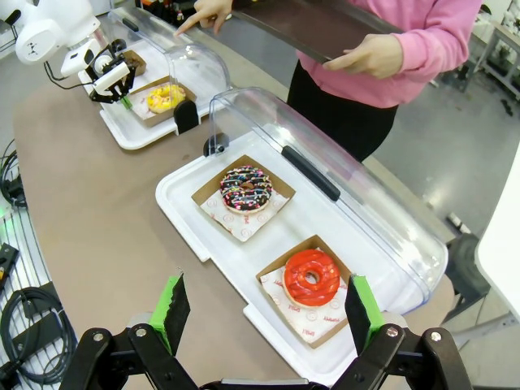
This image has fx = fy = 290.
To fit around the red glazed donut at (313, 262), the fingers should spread 89 millimetres.
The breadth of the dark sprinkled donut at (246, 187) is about 88 millimetres.
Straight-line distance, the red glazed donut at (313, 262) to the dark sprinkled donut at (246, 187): 175 millimetres.
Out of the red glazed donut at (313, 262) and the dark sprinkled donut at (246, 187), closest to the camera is the red glazed donut.
